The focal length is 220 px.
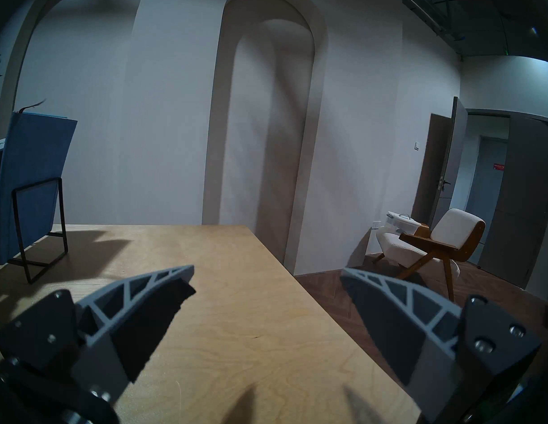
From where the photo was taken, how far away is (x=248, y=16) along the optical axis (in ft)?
4.359

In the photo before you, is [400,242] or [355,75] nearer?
[355,75]

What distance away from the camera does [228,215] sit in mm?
1677

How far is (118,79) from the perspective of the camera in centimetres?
111.1

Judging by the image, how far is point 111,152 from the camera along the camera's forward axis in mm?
1213

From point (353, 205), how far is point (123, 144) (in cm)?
181.6

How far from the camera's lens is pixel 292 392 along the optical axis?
190 millimetres

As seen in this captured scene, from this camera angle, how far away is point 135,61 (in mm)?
997

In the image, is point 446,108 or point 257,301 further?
point 446,108

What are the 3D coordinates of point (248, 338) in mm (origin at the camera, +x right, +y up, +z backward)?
(-30, -151, -251)

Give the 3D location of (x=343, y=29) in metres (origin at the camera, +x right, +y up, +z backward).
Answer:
(0.538, 1.401, -1.457)

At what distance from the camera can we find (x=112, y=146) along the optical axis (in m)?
1.206

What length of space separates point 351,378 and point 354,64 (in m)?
1.998

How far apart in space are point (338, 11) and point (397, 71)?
798 mm

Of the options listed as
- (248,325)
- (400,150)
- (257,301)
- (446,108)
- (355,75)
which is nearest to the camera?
(248,325)

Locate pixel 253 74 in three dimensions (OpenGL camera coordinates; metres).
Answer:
(-0.144, 0.985, -1.466)

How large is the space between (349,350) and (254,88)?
1.651 meters

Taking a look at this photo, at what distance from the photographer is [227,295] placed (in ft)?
1.059

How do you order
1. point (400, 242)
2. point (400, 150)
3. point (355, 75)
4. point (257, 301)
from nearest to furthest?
point (257, 301) → point (355, 75) → point (400, 242) → point (400, 150)

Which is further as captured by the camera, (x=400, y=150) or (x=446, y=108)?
(x=446, y=108)

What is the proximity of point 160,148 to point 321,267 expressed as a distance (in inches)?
64.29

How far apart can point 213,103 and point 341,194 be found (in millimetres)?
1241

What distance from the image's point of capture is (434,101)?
2.456 meters
